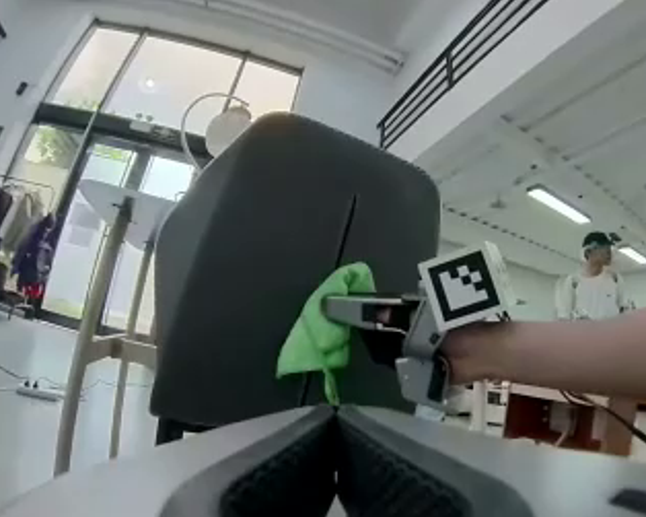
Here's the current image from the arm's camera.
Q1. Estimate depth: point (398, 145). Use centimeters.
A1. approx. 348.0 centimeters

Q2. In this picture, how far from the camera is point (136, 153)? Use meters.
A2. approx. 3.581 meters

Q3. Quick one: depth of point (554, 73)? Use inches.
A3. approx. 65.2 inches

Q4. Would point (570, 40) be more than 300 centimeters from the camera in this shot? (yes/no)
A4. no

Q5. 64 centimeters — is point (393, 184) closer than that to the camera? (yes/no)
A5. yes

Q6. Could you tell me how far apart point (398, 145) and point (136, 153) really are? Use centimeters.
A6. approx. 331.5 centimeters

